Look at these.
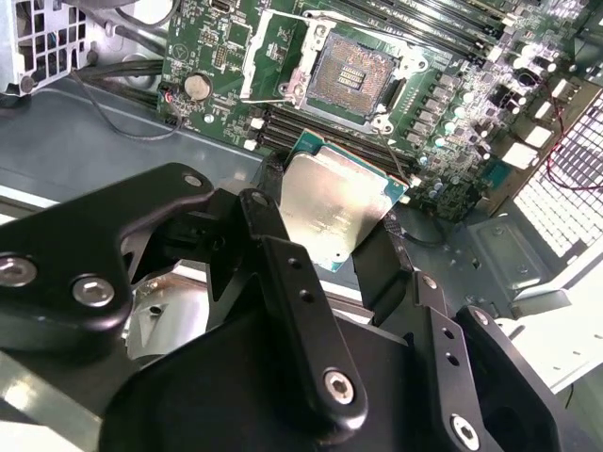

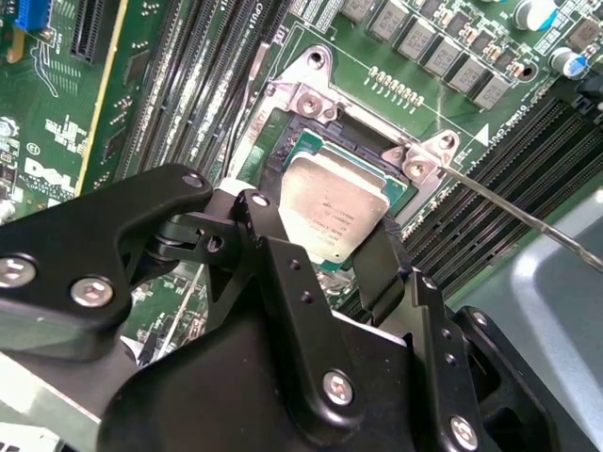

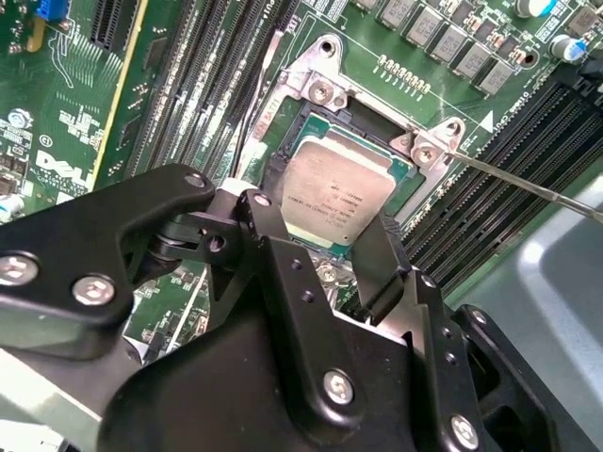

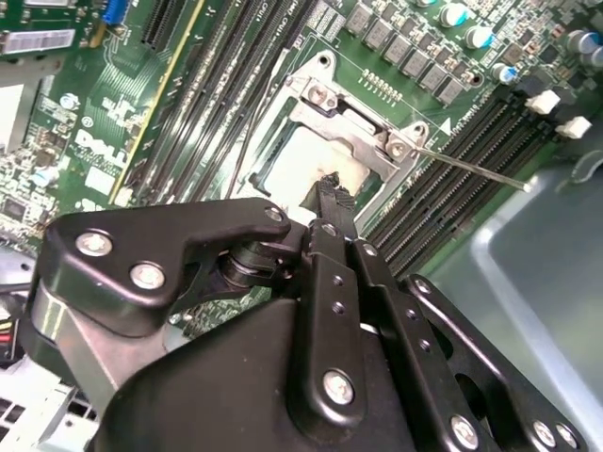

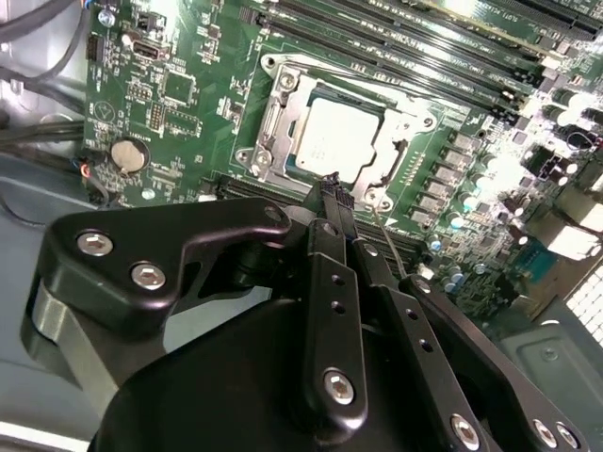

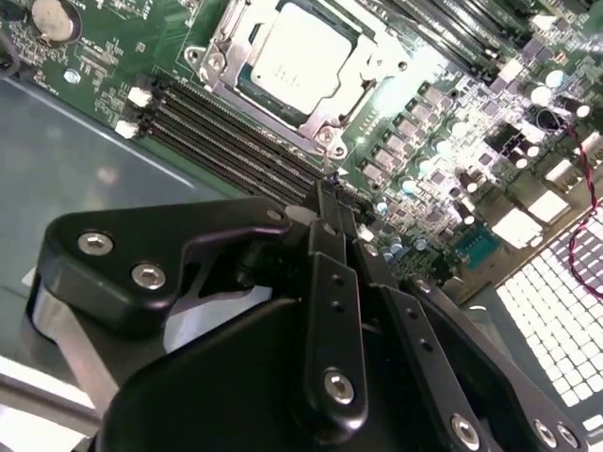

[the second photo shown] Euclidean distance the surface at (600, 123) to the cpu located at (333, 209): 9.1 cm.
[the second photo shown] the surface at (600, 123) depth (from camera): 11.7 cm.
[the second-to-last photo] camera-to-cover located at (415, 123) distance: 21.0 cm.
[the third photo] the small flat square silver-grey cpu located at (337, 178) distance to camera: 14.5 cm.
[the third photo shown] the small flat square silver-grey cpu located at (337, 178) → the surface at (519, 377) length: 8.7 cm.
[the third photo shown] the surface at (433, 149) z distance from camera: 14.0 cm.
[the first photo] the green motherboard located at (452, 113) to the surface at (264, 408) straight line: 30.6 cm.
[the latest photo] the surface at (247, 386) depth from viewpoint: 6.6 cm.
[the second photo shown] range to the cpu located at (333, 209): 14.5 cm.
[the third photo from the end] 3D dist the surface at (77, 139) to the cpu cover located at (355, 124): 14.0 cm.
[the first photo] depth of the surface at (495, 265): 27.8 cm.
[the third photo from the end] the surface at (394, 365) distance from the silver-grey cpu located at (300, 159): 11.7 cm.
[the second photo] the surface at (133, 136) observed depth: 13.9 cm.
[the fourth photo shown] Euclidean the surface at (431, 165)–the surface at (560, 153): 6.2 cm.
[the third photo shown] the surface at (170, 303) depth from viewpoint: 20.0 cm.
